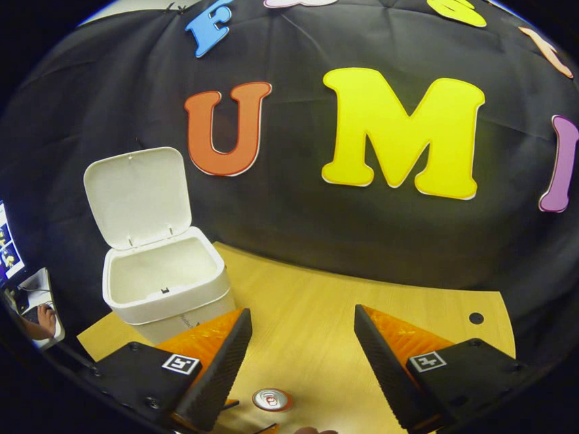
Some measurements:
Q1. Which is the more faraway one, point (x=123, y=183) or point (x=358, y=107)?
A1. point (x=358, y=107)

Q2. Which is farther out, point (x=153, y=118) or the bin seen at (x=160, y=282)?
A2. point (x=153, y=118)

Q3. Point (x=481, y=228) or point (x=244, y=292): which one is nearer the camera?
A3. point (x=481, y=228)

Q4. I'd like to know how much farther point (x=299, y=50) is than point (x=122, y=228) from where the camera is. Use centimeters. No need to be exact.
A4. 7 cm

